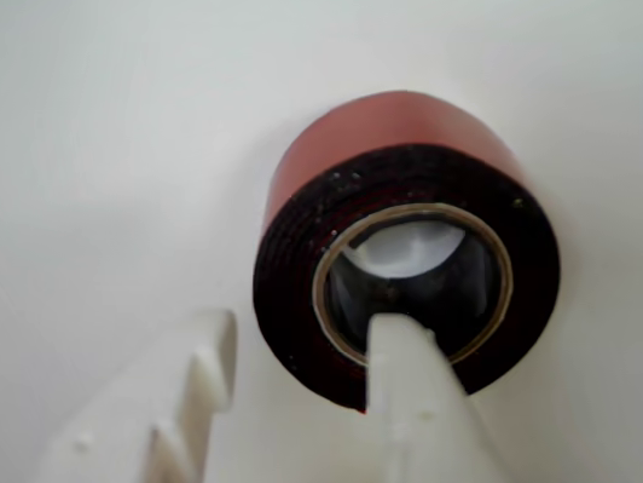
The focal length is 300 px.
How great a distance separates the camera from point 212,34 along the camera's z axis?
0.425ft

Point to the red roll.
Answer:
(390, 133)

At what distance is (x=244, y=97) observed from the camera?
5.27 inches

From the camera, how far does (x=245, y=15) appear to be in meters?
0.128

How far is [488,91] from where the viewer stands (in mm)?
128

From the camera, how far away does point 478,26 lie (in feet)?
0.404

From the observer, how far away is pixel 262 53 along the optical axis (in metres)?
0.131

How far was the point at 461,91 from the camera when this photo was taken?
129mm
